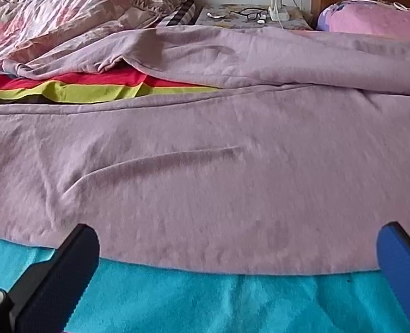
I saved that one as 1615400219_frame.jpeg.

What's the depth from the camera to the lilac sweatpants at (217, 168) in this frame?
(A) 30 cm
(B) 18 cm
A

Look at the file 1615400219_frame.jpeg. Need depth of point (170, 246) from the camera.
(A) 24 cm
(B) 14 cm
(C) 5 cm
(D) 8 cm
A

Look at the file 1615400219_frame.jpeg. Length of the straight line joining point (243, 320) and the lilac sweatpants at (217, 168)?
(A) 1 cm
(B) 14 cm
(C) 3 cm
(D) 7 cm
B

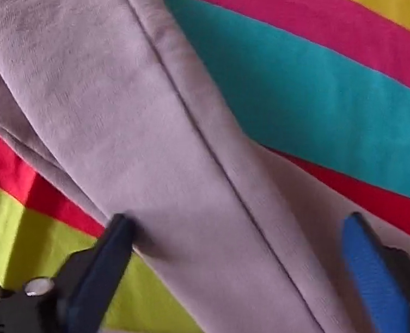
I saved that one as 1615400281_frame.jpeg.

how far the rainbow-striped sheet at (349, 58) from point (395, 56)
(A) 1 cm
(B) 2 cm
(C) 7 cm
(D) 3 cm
D

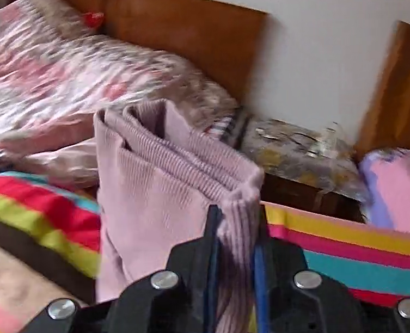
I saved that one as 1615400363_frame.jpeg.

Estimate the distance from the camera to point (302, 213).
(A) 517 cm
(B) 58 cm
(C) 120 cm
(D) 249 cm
B

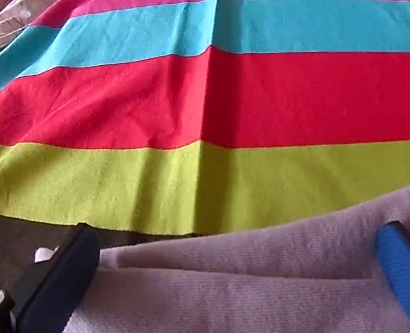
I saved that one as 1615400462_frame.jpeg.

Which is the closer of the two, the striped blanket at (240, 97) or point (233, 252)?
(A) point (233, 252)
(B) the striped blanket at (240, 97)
A

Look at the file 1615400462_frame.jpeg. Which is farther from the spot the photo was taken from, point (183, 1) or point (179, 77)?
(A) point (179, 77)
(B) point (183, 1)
B

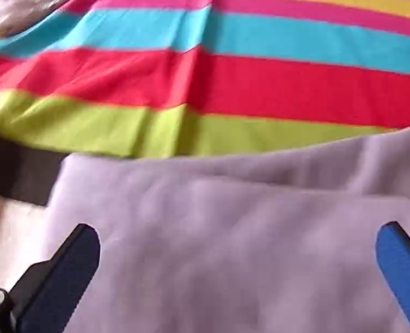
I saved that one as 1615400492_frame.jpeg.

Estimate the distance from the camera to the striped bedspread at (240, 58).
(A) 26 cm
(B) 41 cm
A

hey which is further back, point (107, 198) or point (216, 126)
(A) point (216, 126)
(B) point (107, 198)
A

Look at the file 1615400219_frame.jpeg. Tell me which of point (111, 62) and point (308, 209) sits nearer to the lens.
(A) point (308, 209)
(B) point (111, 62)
A

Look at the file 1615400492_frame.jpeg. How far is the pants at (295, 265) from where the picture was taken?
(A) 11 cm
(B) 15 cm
B

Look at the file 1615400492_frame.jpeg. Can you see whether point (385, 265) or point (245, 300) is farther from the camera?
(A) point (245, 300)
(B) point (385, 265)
A

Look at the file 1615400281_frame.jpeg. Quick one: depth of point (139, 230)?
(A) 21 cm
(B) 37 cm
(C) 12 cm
C

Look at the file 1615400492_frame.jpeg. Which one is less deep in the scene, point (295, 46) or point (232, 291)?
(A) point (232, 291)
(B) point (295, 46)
A

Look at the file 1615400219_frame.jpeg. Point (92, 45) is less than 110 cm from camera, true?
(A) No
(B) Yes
B

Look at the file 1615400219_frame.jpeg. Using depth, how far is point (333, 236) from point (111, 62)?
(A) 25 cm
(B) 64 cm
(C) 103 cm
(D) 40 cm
D

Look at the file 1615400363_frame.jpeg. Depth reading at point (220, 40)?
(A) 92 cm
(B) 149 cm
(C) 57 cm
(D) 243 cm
B

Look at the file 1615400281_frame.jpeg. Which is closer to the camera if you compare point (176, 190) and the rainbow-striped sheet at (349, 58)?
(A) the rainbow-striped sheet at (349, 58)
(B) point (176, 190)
B

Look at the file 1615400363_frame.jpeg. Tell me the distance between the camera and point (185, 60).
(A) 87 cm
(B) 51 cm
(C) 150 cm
C

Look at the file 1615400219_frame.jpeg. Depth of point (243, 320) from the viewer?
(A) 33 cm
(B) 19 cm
B

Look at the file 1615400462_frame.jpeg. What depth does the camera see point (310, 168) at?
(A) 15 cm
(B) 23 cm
A

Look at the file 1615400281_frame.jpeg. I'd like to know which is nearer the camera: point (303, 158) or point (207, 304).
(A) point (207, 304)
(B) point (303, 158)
A

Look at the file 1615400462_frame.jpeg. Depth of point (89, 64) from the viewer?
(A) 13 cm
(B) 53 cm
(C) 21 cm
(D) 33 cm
C

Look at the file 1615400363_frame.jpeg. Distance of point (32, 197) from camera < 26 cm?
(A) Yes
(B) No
B

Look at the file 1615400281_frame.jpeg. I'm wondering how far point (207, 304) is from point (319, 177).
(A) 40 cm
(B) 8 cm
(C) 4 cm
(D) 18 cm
B

